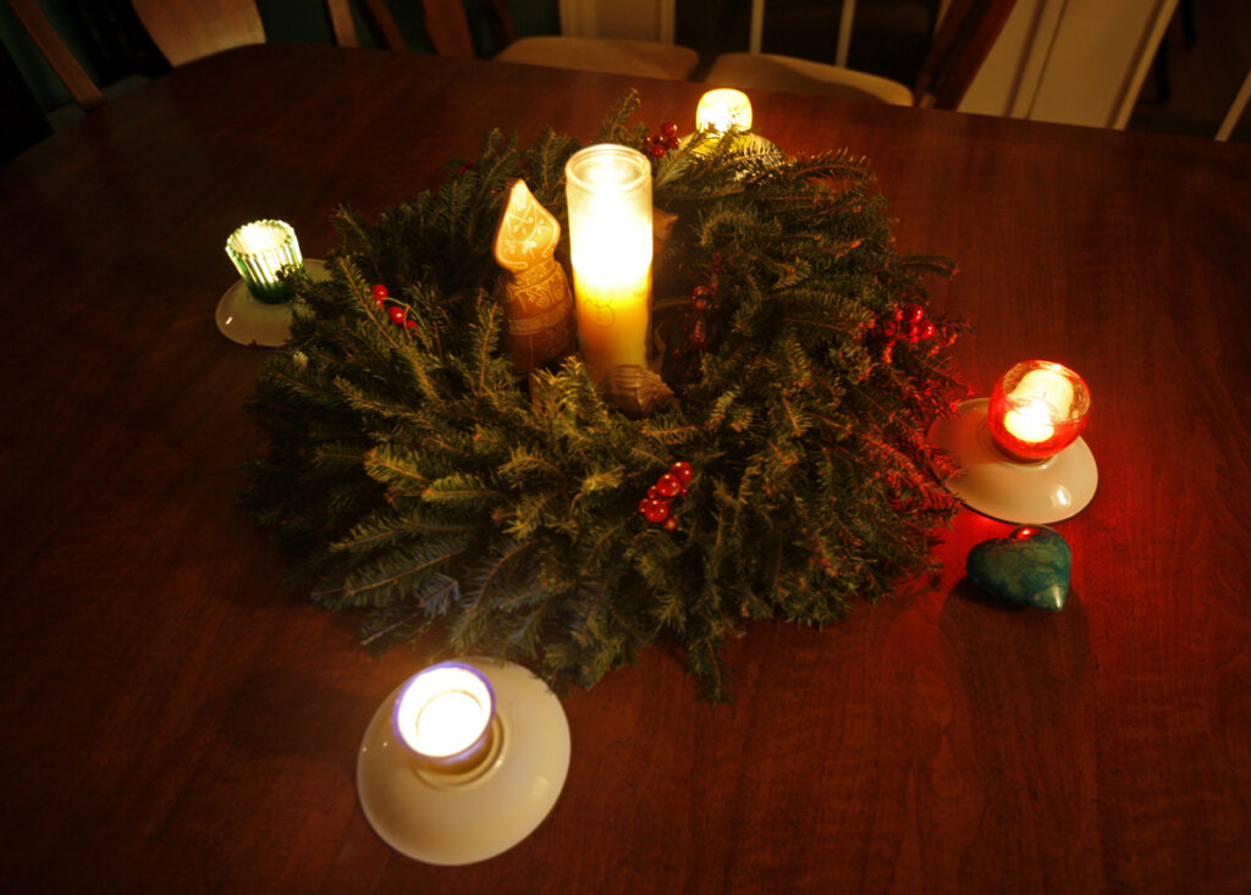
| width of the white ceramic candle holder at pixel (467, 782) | 142 millimeters |
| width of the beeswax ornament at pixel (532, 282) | 54 millimeters |
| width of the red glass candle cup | 75 millimeters |
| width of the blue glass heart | 75 millimeters |
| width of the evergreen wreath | 507 millimeters |
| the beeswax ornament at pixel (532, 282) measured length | 144 millimeters |
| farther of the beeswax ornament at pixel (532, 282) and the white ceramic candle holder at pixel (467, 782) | the beeswax ornament |
